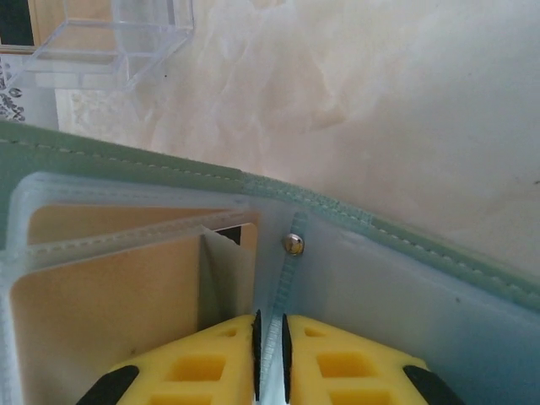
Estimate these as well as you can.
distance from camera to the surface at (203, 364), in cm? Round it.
7 centimetres.
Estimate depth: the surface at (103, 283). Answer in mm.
68 millimetres.
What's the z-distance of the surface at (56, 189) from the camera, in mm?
62 millimetres.
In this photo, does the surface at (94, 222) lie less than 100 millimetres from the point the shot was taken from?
Yes.
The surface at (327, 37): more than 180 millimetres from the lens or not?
No.
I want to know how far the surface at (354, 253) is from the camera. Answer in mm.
86 millimetres.
